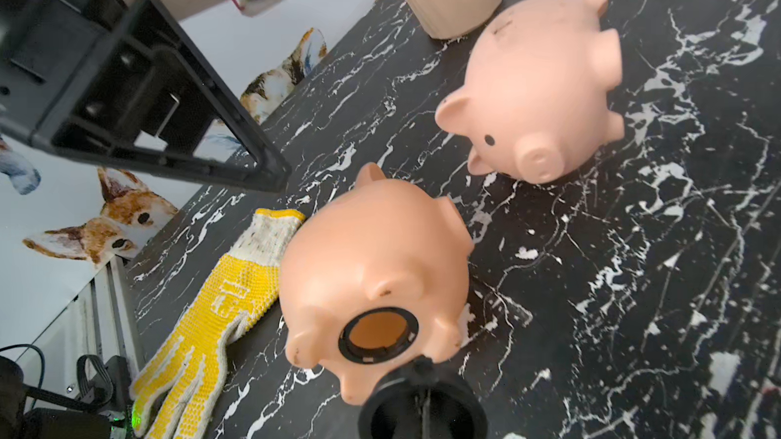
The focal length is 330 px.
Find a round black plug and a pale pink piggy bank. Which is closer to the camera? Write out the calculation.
Round black plug: pixel (374, 421), depth ≈ 8.8 cm
Pale pink piggy bank: pixel (541, 93), depth ≈ 18.7 cm
Compare the depths: 8.8 < 18.7
Answer: round black plug
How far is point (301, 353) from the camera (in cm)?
16.2
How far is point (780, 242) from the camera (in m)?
0.18
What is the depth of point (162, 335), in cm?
35.0
